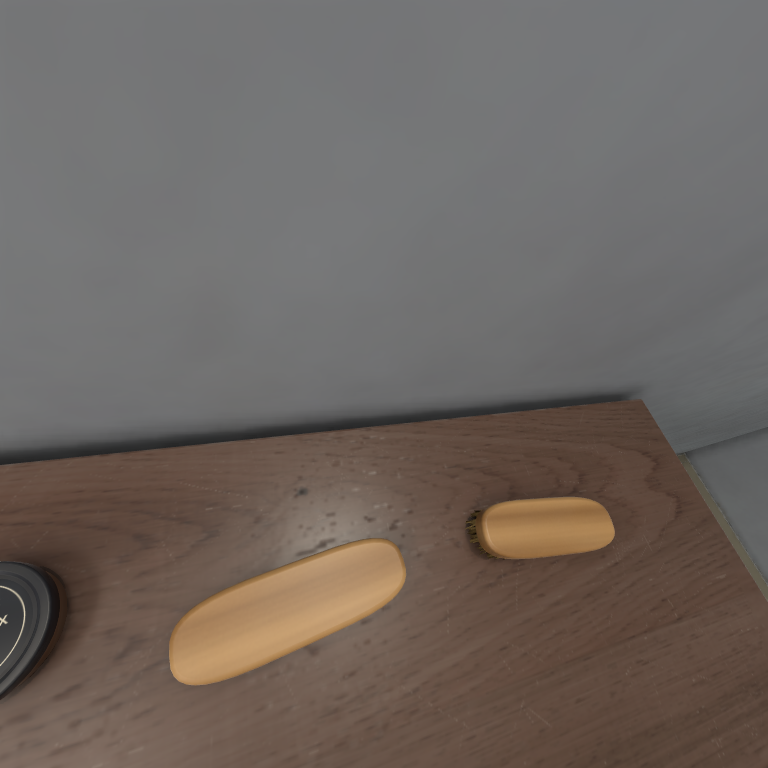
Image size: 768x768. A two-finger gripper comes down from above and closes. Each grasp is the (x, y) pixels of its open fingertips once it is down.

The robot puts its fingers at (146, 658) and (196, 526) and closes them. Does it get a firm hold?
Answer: No

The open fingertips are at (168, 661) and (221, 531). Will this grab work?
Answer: No

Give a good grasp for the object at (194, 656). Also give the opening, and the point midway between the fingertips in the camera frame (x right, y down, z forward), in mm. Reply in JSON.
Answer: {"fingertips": [[290, 546], [311, 656]], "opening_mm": 70, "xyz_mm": [-60, 155, 233]}

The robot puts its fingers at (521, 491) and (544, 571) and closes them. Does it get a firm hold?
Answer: Yes

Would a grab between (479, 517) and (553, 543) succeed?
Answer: No

